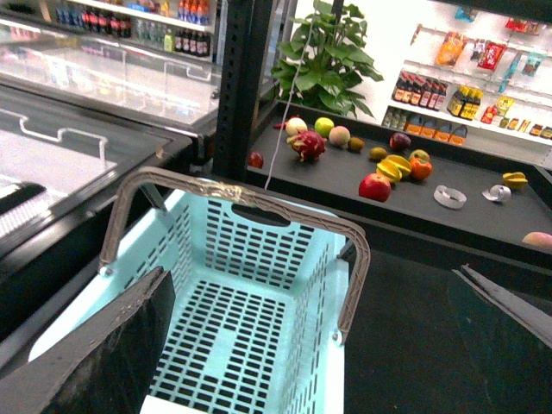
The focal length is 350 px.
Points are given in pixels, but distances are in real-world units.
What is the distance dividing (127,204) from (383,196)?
0.84m

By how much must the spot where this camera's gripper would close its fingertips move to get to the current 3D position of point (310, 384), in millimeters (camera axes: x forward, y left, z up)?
(288, -29, -178)

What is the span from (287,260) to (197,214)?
7.28 inches

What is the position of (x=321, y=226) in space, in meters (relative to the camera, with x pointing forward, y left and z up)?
(0.365, -0.048, -0.015)

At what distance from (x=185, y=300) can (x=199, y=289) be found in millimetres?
38

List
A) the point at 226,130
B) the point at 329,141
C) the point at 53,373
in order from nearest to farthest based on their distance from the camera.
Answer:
the point at 53,373, the point at 226,130, the point at 329,141

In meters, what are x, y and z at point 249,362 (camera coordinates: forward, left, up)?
(0.545, 0.041, -0.239)

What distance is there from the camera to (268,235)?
62.3cm

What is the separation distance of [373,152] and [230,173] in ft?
2.33

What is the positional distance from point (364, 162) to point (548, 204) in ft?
2.44

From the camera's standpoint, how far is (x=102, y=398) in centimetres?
6.8

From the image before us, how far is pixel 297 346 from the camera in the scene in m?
0.52

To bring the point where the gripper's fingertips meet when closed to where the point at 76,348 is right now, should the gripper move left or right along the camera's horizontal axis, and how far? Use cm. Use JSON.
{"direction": "left", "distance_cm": 4.9}

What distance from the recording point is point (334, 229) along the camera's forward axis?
365mm

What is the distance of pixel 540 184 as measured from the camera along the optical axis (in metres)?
1.42

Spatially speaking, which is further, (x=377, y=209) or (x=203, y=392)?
(x=377, y=209)

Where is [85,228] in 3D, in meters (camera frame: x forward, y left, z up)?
(0.531, 0.294, -0.026)

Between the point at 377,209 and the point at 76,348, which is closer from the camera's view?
the point at 76,348

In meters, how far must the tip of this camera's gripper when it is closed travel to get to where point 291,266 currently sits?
0.55

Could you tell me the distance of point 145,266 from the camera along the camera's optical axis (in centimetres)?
46.1

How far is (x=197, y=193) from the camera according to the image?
370 millimetres

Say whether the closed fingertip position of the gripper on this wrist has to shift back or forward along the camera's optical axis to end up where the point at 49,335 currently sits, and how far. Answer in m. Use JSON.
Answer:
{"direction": "forward", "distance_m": 0.216}

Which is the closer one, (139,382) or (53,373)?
(53,373)

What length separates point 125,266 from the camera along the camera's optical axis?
1.338 ft

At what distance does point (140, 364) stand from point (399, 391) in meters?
0.58

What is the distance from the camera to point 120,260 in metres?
0.40

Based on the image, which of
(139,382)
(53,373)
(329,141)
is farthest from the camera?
(329,141)
